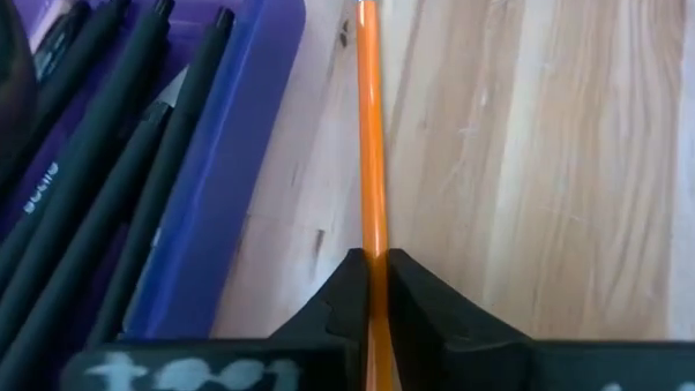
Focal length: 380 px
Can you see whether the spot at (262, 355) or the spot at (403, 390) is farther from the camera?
spot at (403, 390)

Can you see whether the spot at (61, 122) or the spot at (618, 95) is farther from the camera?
spot at (61, 122)

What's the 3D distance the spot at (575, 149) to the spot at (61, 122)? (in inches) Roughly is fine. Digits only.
6

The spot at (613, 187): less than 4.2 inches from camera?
yes

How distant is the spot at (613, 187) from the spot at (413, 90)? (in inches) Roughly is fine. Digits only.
2

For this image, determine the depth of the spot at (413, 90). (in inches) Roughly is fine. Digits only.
4

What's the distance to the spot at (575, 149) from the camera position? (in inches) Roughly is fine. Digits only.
3

